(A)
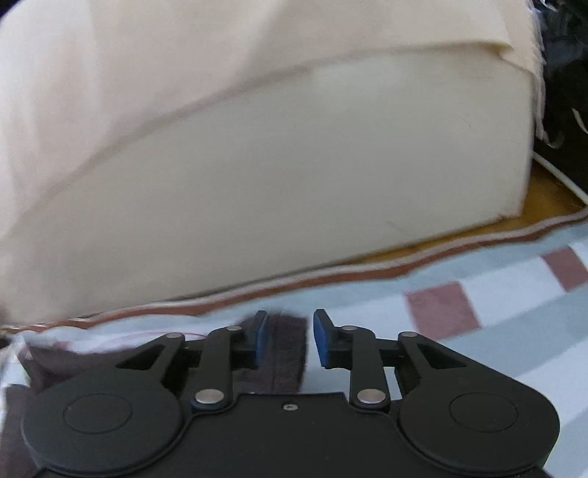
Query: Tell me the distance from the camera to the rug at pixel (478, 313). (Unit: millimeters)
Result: About 203 millimetres.
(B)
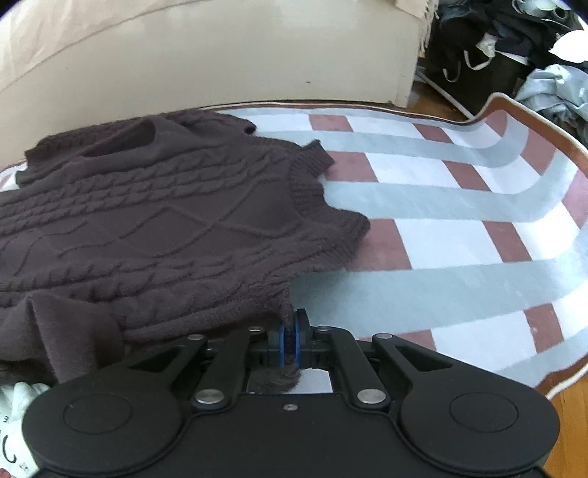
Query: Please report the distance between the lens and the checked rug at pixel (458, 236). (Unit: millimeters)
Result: The camera is 263 millimetres from the checked rug at pixel (458, 236).
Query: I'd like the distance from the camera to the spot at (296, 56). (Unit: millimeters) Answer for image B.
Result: Approximately 385 millimetres.
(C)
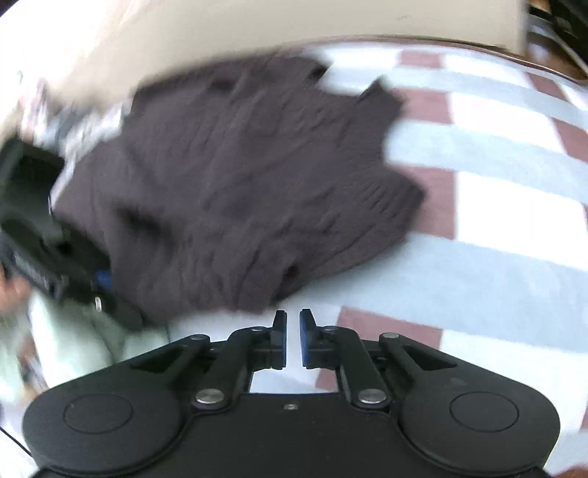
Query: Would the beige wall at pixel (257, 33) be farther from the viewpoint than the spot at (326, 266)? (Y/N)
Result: Y
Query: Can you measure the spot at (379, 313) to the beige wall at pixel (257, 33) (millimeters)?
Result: Around 523 millimetres.
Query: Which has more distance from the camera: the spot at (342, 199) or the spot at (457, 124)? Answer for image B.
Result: I'd go with the spot at (457, 124).
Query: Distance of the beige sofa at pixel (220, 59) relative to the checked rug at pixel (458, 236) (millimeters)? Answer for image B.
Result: The distance is about 459 millimetres.
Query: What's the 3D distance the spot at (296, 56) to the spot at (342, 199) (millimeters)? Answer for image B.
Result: roughly 302 millimetres
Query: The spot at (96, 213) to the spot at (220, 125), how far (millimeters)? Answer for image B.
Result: 201 millimetres or so.
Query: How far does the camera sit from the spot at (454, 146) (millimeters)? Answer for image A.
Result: Somewhere near 254 millimetres.
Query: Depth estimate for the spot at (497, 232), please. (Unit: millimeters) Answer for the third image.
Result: Maybe 166 millimetres.
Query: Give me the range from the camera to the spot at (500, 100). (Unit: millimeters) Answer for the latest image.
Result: Maybe 219 millimetres.
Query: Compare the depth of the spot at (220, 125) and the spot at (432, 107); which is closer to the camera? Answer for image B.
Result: The spot at (220, 125), I think.
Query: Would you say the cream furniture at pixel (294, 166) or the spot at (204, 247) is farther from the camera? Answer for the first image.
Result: The spot at (204, 247) is the more distant one.
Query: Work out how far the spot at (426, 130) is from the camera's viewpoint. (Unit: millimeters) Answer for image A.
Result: Roughly 248 millimetres.
